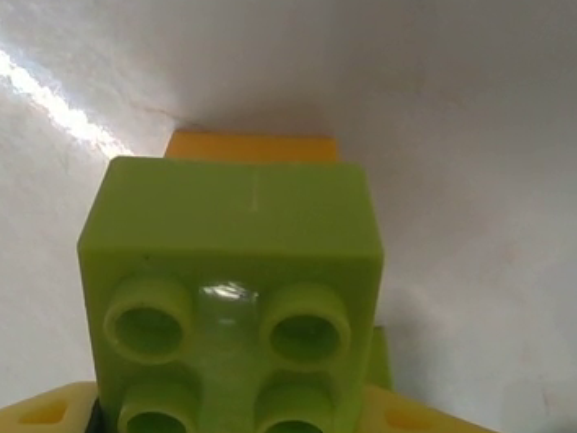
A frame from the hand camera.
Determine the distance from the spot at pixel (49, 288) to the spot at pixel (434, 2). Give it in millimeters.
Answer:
103
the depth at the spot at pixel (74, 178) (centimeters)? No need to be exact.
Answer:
13
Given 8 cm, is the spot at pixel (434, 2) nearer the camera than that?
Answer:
Nope
